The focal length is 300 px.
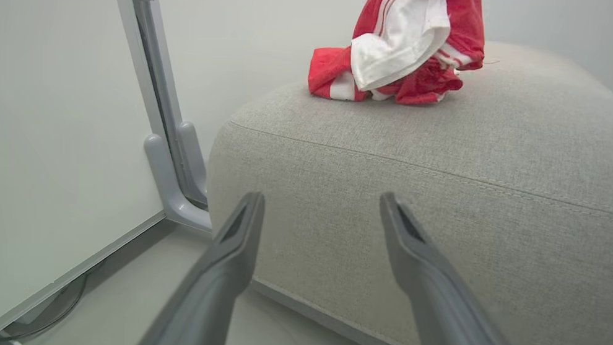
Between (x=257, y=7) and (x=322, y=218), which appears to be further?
(x=257, y=7)

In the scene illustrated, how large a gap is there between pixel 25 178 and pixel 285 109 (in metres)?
0.388

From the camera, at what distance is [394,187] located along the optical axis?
27.7 centimetres

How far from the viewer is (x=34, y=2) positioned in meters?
0.408

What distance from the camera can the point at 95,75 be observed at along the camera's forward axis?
496mm

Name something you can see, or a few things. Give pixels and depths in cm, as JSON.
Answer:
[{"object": "seat", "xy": [492, 170], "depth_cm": 24.9}]

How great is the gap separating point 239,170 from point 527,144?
0.306m

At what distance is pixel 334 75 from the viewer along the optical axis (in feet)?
1.187

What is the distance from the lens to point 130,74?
1.784 ft

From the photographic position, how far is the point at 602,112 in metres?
0.305

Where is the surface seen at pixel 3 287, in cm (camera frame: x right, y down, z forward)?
(-43.8, 16.7, 44.3)

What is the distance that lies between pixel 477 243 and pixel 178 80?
61.1 centimetres

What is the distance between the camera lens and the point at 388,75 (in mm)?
322

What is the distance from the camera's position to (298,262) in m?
0.369

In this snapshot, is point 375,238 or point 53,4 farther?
point 53,4

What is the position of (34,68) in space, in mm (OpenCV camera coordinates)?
(-368, -141, 425)

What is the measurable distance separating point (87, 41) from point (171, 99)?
0.172m

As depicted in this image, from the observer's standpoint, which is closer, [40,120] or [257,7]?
[40,120]
